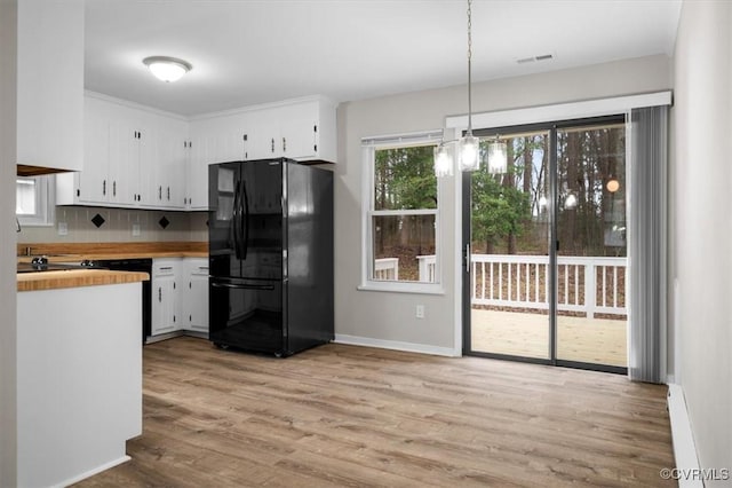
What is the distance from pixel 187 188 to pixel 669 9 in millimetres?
4853

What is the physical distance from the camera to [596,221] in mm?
4176

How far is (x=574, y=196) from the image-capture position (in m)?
4.24

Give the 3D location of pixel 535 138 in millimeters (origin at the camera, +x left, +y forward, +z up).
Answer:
(-1476, 4430, 919)

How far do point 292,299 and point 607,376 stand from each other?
8.79ft

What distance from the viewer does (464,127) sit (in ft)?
15.1

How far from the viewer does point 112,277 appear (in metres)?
2.40

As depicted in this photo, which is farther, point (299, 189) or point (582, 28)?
point (299, 189)

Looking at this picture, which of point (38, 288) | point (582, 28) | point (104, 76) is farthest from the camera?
point (104, 76)

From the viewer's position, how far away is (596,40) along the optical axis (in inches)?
140

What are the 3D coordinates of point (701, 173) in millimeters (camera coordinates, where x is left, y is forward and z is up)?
(-1438, 2184, 301)

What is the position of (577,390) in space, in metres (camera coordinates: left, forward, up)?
(-1.49, 3.61, -1.03)

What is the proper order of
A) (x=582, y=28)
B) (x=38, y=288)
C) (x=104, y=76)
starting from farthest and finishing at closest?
(x=104, y=76), (x=582, y=28), (x=38, y=288)

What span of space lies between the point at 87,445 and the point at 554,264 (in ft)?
11.6

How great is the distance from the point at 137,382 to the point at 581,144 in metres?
3.69

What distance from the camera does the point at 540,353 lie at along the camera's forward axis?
4.57 metres

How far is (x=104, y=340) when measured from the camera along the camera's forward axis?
239cm

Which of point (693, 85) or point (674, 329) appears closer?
point (693, 85)

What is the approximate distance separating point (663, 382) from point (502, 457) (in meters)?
1.94

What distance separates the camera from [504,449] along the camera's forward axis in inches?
103

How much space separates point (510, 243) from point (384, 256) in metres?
1.23

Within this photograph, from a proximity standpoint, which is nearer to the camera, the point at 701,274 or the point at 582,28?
the point at 701,274

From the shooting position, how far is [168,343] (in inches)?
206
